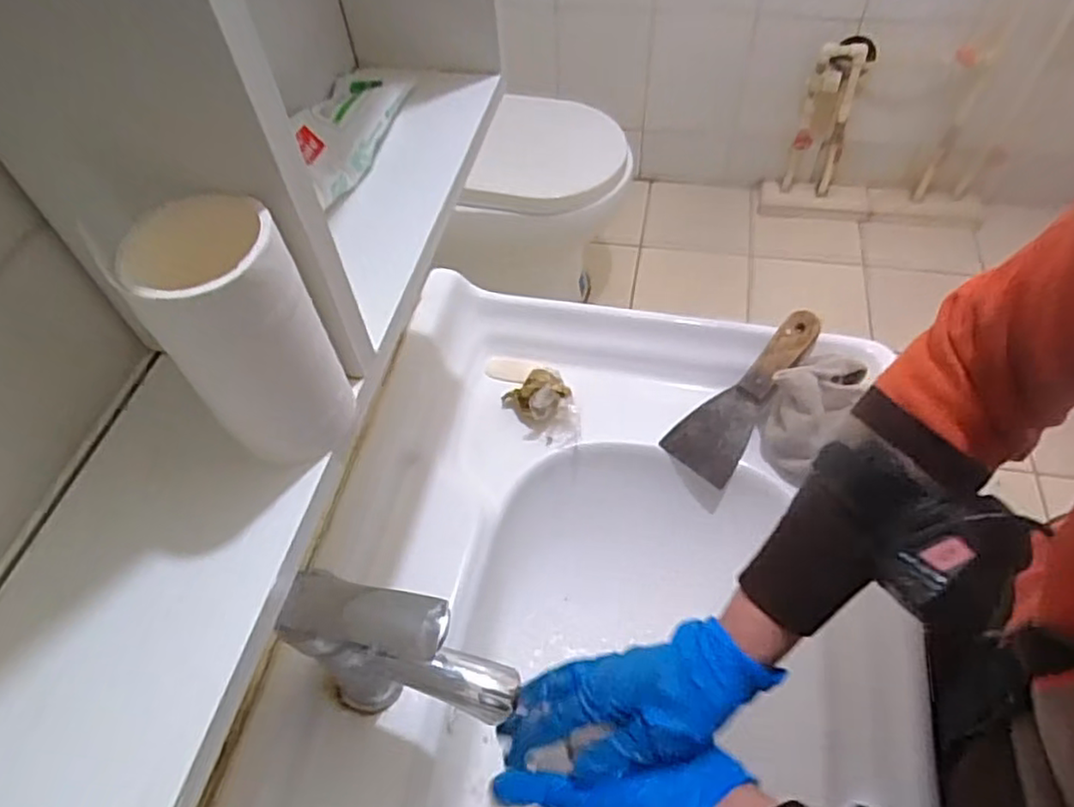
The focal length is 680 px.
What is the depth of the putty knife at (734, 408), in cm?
65.7
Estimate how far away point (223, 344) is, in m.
0.224
